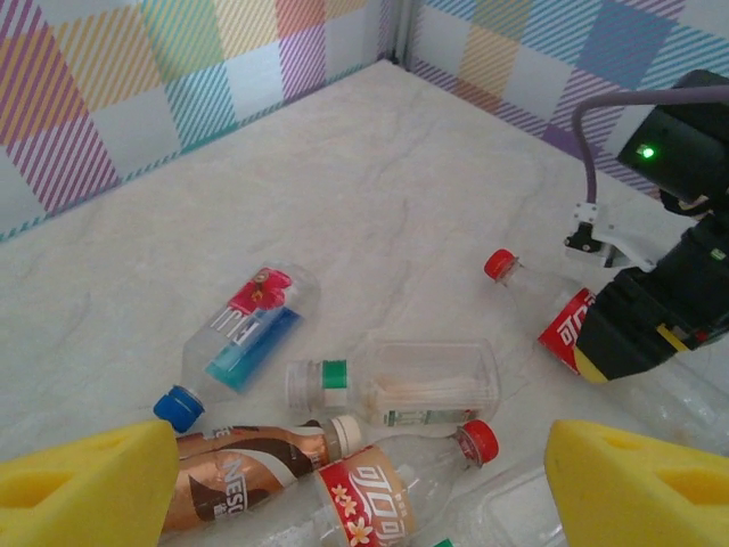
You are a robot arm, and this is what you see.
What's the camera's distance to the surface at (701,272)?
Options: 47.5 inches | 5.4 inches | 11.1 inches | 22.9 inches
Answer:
11.1 inches
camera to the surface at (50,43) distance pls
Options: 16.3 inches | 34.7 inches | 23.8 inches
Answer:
16.3 inches
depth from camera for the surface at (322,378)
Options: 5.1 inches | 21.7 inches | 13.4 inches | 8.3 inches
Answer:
13.4 inches
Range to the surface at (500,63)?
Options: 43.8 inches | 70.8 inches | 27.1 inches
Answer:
27.1 inches
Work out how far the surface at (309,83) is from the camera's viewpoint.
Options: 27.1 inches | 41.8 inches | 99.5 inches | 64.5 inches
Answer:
27.1 inches
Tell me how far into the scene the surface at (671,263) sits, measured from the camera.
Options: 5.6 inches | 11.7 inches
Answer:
11.7 inches
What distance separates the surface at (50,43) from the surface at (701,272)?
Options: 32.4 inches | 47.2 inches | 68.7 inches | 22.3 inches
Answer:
22.3 inches
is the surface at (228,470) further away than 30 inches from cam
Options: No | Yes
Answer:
No
